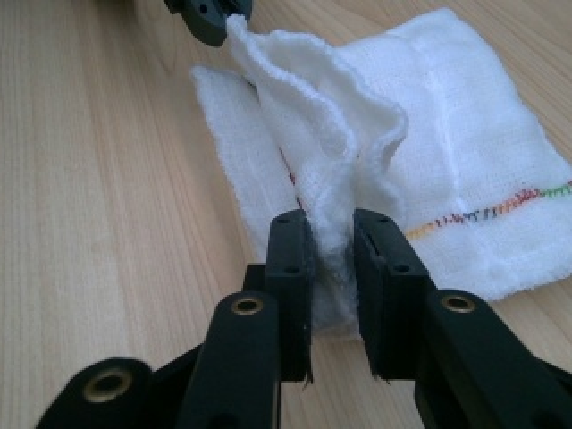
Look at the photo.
Compute the depth of pixel [183, 134] in camera coordinates. I need it in centimeters.
18.3
how far pixel [479, 236] from pixel [165, 124]
I need it in centimeters.
14.5
depth from camera for pixel [519, 333]
I need it in centimeters.
13.8
Tell me the distance from the viewpoint to pixel [479, 236]. I need it in centimeters.
13.8
Determine the distance from pixel [519, 333] to pixel [521, 38]. I need it in centimeters.
18.6
Who is nearer to the camera, pixel [521, 38] or pixel [165, 124]?
pixel [165, 124]
